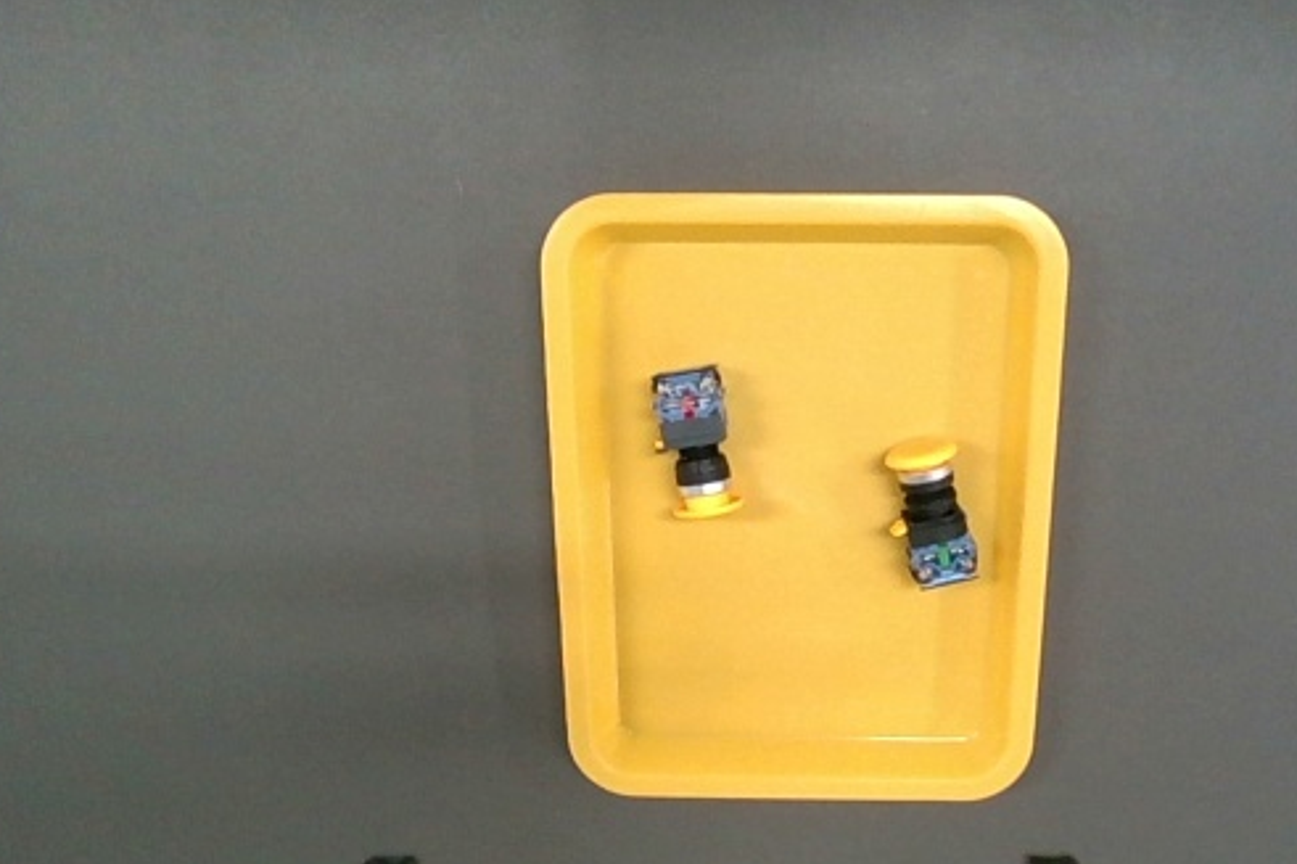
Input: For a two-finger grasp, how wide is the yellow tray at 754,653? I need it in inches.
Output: 10.3
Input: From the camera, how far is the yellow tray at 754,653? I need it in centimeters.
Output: 59.7
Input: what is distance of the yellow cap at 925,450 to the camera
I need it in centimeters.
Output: 53.6
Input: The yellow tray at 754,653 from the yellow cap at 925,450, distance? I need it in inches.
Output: 6.2
